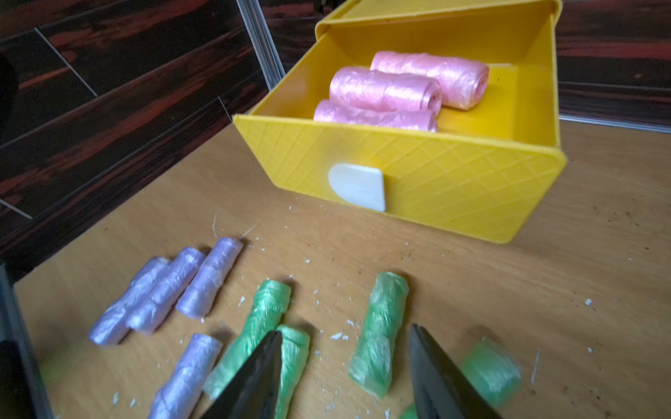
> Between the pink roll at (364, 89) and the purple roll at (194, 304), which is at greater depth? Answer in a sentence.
The more distant is the purple roll.
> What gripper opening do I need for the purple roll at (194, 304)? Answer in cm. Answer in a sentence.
It measures about 3.5 centimetres.
